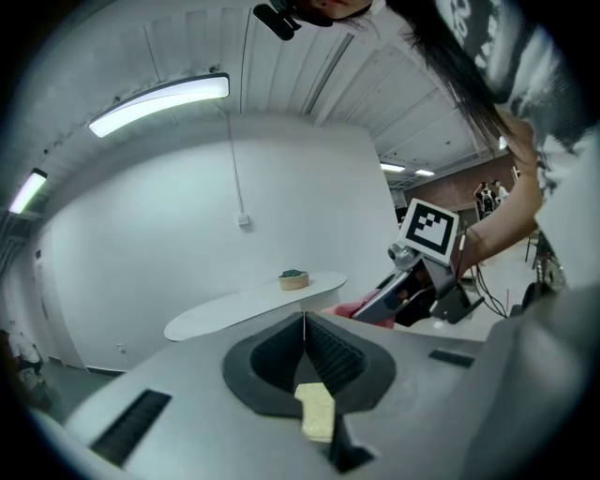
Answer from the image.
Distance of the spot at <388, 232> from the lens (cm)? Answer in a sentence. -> The range from the camera to the spot at <388, 232> is 171.4 centimetres.
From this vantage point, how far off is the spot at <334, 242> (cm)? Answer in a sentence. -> The z-distance from the camera to the spot at <334, 242> is 142.7 centimetres.
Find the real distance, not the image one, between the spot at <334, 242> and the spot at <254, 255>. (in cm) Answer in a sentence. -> The segment joining the spot at <334, 242> and the spot at <254, 255> has a length of 79.1 centimetres.
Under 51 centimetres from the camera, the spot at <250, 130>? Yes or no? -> No
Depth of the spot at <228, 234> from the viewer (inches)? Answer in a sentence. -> From the viewpoint of this photo, the spot at <228, 234> is 44.3 inches away.
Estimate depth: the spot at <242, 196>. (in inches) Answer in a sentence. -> The camera is separated from the spot at <242, 196> by 46.5 inches.
